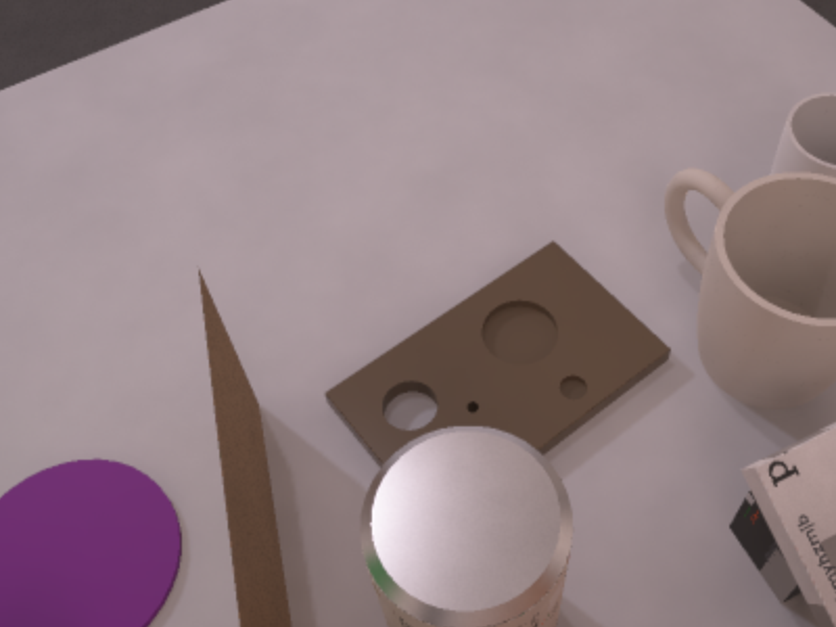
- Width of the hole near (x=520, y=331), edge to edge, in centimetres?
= 3.7
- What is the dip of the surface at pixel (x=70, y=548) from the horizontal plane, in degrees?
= 0
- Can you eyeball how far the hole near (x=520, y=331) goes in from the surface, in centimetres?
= 0.5
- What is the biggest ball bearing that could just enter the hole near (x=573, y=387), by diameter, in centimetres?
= 1.3
